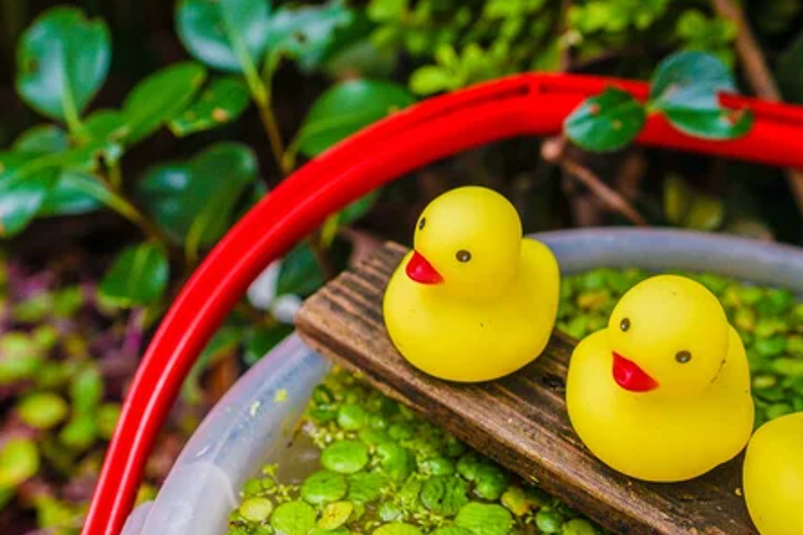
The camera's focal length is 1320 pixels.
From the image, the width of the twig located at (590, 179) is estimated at 0.4 cm.
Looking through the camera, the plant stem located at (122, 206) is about 39.3 cm away.
